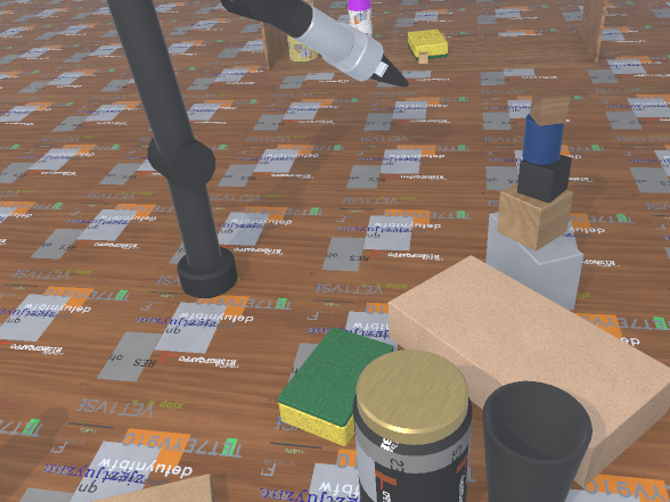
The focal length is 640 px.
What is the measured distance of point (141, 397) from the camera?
640mm

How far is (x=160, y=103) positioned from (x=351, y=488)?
0.406 meters

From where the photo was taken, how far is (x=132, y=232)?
89.9 cm

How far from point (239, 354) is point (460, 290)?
0.243 metres

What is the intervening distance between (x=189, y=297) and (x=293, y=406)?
0.250 metres

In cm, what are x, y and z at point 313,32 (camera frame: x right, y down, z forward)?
(-2.4, -24.7, 71.9)

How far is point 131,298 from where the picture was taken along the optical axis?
0.774m

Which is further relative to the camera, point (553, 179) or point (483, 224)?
point (483, 224)

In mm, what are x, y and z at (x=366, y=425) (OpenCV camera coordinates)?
(21, 118, 431)

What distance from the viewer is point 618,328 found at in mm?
673

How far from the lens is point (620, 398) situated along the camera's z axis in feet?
1.750

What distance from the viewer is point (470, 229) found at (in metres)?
0.843

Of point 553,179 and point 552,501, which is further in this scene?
point 553,179

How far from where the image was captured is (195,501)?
0.514 metres

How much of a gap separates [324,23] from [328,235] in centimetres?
27.3

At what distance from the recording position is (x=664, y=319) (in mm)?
679

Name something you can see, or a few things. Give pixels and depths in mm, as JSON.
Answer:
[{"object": "block", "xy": [544, 179], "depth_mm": 633}, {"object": "jar", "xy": [413, 450], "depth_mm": 414}]
